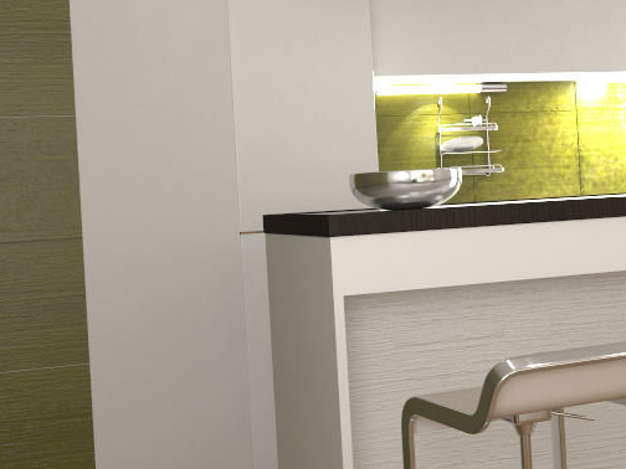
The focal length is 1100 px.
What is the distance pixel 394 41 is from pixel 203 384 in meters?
1.48

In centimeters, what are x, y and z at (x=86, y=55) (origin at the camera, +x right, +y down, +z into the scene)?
(-76, -61, 378)

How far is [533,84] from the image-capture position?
477cm

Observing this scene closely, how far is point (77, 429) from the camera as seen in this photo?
3795 millimetres

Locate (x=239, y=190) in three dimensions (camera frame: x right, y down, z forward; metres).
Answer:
(-0.26, -0.16, 3.94)

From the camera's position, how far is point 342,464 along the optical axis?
2.65m

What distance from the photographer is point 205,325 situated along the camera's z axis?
391 centimetres

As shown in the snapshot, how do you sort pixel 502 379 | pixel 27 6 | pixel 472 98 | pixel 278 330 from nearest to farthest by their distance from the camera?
pixel 502 379
pixel 278 330
pixel 27 6
pixel 472 98

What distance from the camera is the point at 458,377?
116 inches

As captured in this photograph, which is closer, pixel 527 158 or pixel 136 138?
pixel 136 138

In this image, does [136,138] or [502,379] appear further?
[136,138]

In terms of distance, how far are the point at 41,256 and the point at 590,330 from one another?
1827mm

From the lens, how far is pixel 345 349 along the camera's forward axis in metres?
2.64

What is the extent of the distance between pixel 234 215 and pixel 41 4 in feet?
3.15

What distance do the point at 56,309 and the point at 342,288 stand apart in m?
1.47

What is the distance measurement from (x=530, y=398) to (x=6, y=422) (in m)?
2.17

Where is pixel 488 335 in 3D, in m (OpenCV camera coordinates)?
(0.48, 0.27, 2.97)

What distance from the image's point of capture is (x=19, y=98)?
3.72 m

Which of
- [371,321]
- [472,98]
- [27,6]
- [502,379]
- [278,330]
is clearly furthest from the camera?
[472,98]

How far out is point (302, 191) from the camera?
158 inches

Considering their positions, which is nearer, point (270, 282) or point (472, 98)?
point (270, 282)

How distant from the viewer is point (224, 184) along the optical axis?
3.92 meters

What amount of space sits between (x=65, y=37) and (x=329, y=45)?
93 cm
